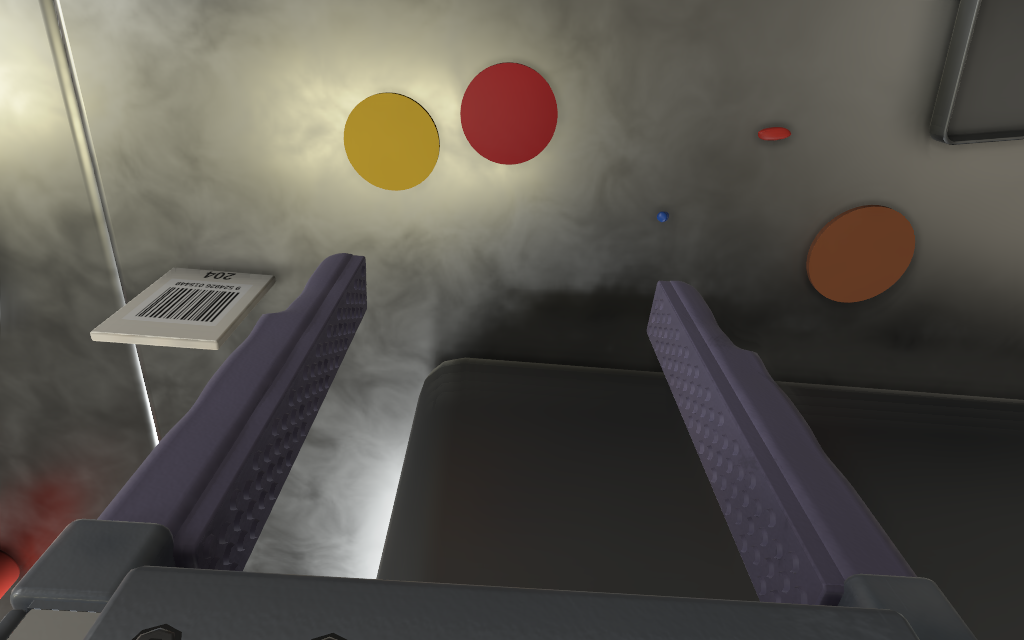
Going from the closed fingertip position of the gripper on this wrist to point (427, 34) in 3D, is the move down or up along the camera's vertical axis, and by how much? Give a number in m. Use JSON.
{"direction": "up", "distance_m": 0.205}

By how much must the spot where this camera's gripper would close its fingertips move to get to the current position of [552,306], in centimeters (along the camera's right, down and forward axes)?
(3.8, -0.5, 37.8)

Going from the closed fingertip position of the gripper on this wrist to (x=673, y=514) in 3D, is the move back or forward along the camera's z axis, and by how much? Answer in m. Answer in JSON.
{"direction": "forward", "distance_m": 0.221}

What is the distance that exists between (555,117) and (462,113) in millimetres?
73

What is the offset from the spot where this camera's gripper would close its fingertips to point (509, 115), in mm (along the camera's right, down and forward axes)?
(-2, -152, 291)

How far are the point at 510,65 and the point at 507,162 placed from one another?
72 mm

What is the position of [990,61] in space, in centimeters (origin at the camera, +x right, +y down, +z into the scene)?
(36.2, -19.6, 44.6)

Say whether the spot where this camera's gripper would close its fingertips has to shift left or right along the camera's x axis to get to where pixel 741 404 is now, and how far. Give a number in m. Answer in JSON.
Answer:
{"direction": "right", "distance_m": 0.045}

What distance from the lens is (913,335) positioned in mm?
561

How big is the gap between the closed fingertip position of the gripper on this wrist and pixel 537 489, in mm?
261

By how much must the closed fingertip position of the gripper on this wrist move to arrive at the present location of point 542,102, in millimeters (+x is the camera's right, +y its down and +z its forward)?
(24, -160, 287)

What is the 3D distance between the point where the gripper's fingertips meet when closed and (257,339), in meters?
0.07

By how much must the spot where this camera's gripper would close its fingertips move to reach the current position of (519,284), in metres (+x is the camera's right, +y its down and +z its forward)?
(0.007, -0.025, 0.367)

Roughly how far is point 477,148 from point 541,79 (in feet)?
0.23

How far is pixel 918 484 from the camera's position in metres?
0.44

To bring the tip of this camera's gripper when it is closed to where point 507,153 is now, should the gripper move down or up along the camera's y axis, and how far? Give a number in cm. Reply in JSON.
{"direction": "up", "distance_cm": 12.6}

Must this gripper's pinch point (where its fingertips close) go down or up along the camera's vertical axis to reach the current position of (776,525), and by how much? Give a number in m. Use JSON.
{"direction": "down", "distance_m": 0.039}

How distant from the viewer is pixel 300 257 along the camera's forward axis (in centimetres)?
52.2

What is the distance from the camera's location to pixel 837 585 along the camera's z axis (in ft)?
0.26

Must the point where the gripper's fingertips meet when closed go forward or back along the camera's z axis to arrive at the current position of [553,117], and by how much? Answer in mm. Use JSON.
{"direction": "forward", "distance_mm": 293}
